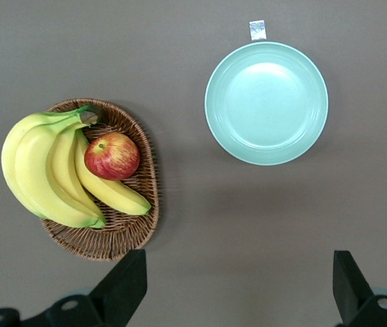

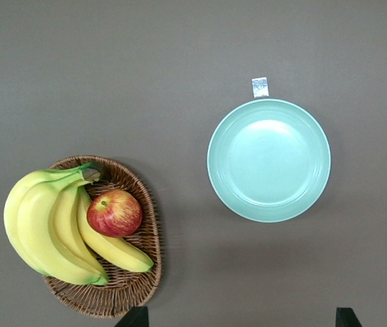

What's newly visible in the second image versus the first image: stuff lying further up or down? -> up
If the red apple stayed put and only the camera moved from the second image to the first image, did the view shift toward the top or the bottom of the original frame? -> the bottom
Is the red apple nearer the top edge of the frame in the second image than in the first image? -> no
